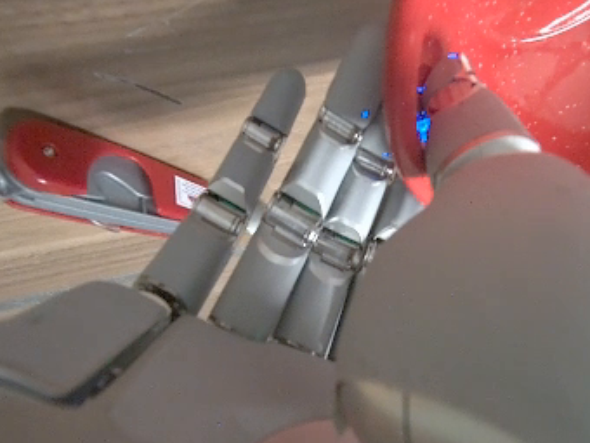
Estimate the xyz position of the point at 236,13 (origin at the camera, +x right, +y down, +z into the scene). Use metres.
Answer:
(-0.022, -0.075, 0.160)

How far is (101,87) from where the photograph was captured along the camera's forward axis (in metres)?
0.175

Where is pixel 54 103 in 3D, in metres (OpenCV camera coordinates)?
(-0.103, -0.046, 0.176)

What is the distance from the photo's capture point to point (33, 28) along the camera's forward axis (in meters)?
0.148

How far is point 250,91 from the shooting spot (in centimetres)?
19.5

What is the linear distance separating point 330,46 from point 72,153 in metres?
0.125

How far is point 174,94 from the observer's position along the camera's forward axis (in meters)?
0.187

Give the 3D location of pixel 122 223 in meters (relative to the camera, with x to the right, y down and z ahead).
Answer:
(-0.090, 0.002, 0.208)

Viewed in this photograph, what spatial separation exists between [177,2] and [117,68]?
1.53 inches

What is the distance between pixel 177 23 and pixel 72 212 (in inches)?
3.76

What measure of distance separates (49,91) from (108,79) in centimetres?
2.4

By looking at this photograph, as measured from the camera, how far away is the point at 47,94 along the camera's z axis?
0.172 metres

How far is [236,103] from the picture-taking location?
0.200m

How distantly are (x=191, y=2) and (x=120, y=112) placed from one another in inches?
2.46

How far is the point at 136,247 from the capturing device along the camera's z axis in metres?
0.301

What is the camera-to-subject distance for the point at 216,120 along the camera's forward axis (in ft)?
0.681

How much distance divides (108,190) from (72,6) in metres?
0.075

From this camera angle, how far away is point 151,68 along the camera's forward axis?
6.82 inches
